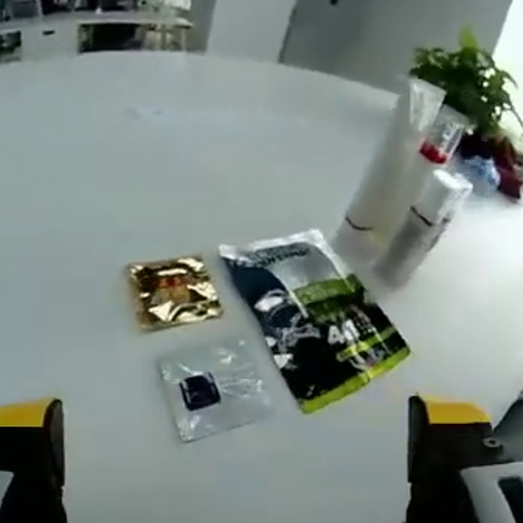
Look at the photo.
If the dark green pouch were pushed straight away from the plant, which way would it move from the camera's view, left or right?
Left
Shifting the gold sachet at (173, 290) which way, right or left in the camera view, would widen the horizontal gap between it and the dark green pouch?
Left
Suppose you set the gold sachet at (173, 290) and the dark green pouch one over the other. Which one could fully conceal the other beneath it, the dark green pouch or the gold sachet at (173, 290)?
The dark green pouch
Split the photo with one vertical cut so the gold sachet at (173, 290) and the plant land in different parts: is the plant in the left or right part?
Right
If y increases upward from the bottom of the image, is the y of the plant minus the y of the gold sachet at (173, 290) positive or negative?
Positive
